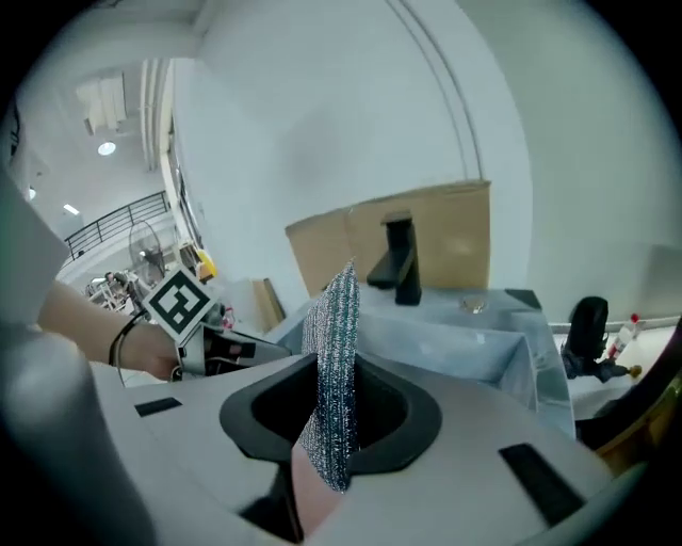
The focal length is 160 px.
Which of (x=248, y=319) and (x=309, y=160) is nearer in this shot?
(x=309, y=160)

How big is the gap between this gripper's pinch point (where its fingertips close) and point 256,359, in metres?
0.129

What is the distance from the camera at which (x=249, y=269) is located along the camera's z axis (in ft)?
3.207

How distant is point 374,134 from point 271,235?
0.564m

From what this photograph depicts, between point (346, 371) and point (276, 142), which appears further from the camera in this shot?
point (276, 142)

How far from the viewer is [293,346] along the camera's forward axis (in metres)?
0.329

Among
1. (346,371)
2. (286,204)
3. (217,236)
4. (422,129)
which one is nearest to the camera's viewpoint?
(346,371)

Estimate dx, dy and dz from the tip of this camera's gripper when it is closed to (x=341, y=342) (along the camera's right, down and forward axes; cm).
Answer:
(0.7, -0.9, -1.3)

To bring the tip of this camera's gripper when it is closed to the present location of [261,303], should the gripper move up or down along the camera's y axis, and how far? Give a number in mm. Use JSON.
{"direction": "down", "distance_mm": 151}

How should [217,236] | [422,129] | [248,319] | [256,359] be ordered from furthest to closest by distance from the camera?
[217,236] → [248,319] → [422,129] → [256,359]

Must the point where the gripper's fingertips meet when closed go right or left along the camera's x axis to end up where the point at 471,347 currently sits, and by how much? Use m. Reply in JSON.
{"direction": "right", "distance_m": 0.224}

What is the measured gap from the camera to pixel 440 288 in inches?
12.58

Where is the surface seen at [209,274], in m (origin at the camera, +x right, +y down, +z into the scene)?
(-1.578, 0.036, 1.630)

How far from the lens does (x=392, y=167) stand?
32.2 centimetres

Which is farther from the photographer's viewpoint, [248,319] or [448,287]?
[248,319]

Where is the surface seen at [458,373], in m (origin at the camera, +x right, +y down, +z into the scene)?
(0.232, 0.201, 0.245)

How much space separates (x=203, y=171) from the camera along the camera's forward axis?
914 mm

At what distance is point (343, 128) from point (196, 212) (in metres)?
1.889

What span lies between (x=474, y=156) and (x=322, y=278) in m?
0.538

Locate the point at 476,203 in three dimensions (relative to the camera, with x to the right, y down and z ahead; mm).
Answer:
(251, -126, 233)

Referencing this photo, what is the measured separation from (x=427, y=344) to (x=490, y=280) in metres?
0.194

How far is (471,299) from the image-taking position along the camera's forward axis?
0.841 feet

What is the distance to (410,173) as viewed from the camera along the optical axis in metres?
0.305

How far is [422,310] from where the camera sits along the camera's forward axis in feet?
0.906

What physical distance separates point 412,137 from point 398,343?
434mm

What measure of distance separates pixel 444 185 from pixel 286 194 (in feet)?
1.628

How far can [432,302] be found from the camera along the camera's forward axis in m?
0.289
